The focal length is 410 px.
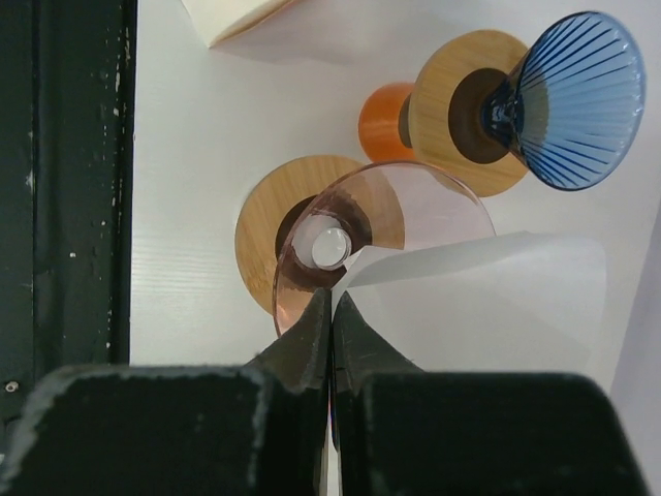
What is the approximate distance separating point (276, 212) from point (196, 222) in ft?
0.510

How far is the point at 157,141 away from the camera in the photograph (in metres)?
0.358

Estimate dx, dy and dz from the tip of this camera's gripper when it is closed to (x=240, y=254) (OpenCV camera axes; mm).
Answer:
(-59, -14, 108)

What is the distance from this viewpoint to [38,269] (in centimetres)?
34.7

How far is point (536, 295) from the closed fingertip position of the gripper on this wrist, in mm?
77

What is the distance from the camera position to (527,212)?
509 mm

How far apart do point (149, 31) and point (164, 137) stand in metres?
0.087

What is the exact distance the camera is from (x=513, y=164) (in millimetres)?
317

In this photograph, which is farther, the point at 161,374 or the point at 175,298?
the point at 175,298

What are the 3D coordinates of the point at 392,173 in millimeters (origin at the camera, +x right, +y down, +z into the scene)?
(26, -35, 182)

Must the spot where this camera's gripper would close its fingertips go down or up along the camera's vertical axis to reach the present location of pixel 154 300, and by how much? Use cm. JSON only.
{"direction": "down", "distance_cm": 3.1}

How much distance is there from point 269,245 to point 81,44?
0.237 m

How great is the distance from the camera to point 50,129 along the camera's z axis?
32.7 centimetres

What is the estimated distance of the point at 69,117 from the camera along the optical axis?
1.082 ft

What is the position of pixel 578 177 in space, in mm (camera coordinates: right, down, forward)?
(150, -45, 246)

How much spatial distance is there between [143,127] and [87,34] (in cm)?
7.9

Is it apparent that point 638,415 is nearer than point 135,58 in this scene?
No

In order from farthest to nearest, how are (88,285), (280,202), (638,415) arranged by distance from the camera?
(638,415), (88,285), (280,202)

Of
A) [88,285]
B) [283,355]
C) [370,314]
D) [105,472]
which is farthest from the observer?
[88,285]

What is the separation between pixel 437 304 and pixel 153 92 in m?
0.321

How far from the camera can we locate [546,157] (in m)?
0.265

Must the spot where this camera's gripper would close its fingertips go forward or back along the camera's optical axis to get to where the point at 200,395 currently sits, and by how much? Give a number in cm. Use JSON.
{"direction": "back", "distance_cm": 11.7}

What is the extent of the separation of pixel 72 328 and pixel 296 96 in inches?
11.78

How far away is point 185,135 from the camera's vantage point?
363mm

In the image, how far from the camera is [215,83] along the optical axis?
362 mm

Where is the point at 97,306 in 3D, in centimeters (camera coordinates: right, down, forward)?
(-21.9, 5.1, 36.9)
